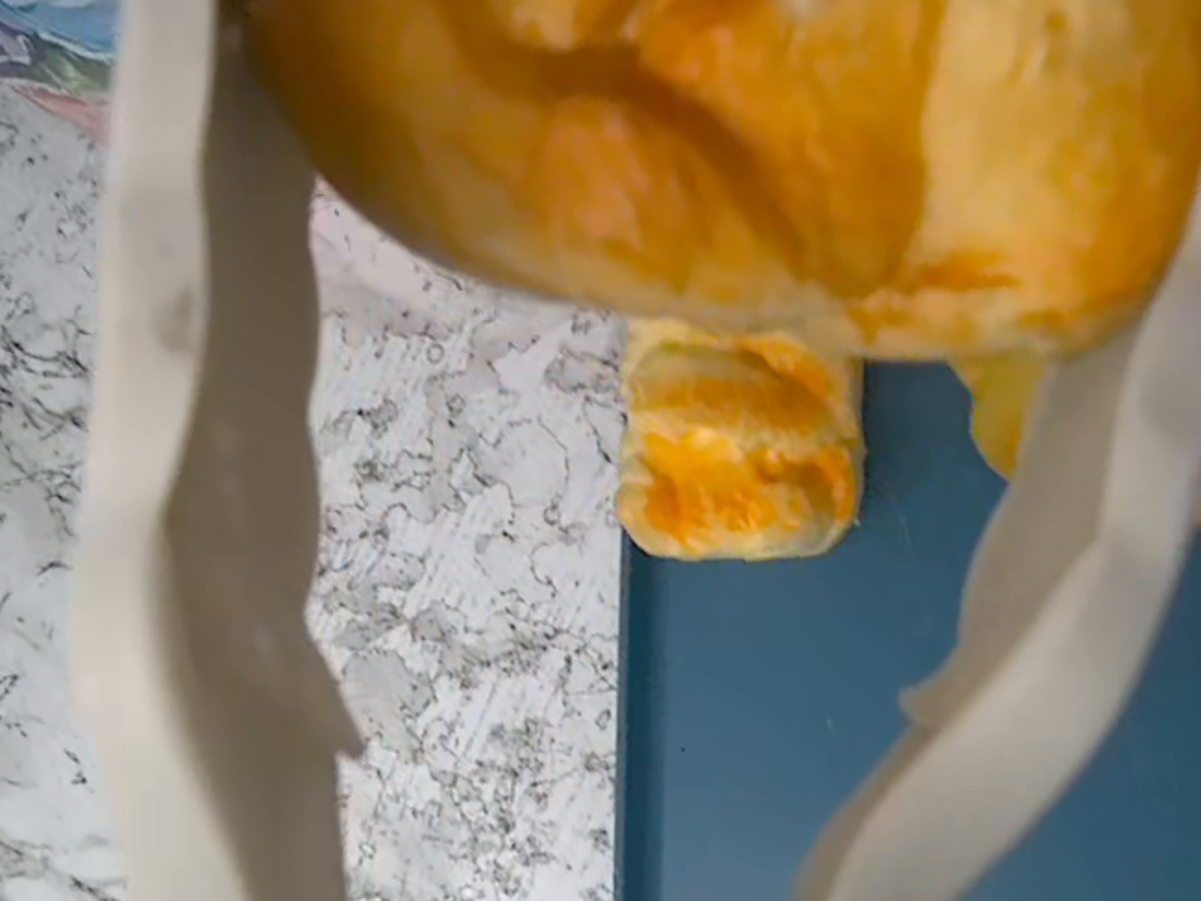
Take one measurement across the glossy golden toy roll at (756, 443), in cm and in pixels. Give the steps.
Physical size ≈ 5.6 cm
Edge pixels: (624, 438), (861, 448)
Apparent size = sqrt((861 - 624)^2 + (448 - 438)^2) = 237 px
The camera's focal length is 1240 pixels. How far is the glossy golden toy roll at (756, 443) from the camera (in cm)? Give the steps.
Depth = focal length * physical size / apparent size = 1240 * 5.6 / 237 = 29.3 cm
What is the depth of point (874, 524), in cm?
32.2
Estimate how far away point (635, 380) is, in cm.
29.9
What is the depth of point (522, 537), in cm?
35.3
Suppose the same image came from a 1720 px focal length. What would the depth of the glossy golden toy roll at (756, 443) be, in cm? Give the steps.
Depth = focal length * physical size / apparent size = 1720 * 5.6 / 237 = 40.6 cm
